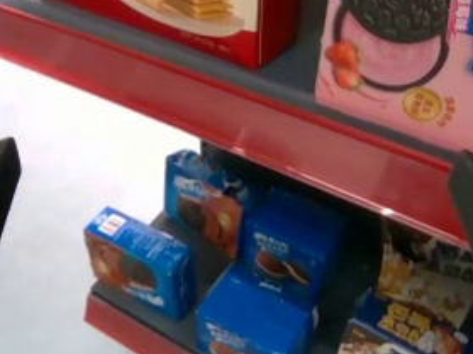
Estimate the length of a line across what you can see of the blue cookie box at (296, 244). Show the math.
True size ≈ 11.2 cm
Opposite edges: (247, 220), (333, 263)
Size in pixels = √((333 − 247)² + (263 − 220)²) = 96 px
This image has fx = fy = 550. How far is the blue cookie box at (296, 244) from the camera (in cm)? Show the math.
Distance = focal length × true size / size in pixels = 550 × 11.2 / 96 = 64.2 cm
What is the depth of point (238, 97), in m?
0.327
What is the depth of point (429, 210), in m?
0.288
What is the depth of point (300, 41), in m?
0.352
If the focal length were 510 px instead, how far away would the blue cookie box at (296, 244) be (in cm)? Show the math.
Distance = focal length × true size / size in pixels = 510 × 11.2 / 96 = 59.5 cm
